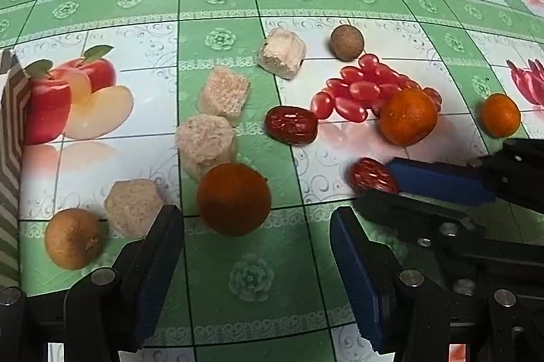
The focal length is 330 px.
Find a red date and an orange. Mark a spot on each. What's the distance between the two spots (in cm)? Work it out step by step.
Red date: pixel (288, 124), depth ≈ 16.5 cm
Orange: pixel (409, 114), depth ≈ 16.1 cm
Gap across the image ≈ 6.4 cm
Depth gap = 16.5 − 16.1 = 0.4 cm
Total distance = √(gap across the image² + depth gap²) = √(6.4² + 0.4²) = 6.4 cm
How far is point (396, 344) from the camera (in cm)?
6.3
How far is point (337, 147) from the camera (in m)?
0.18
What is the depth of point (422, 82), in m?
0.21
